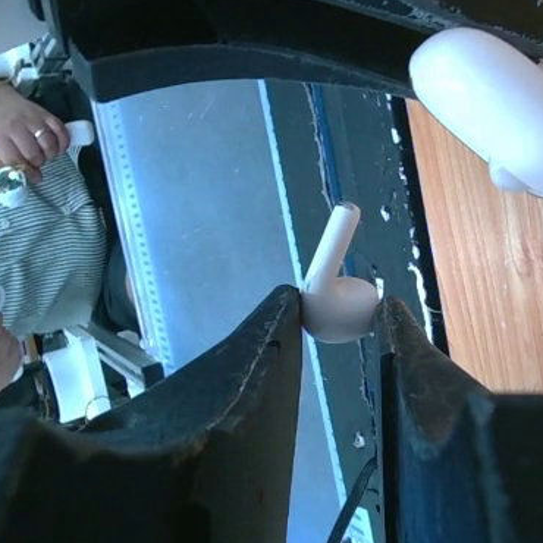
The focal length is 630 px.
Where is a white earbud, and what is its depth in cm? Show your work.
Pixel: (336, 297)
Endpoints: (339, 206), (339, 342)
Size in pixels = 342 - 206 = 136 px
Physical size ≈ 3.0 cm
Depth = focal length × physical size / size in pixels = 630 × 3.0 / 136 = 13.9 cm
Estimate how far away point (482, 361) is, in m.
0.290
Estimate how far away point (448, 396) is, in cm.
8.3
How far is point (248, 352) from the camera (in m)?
0.102
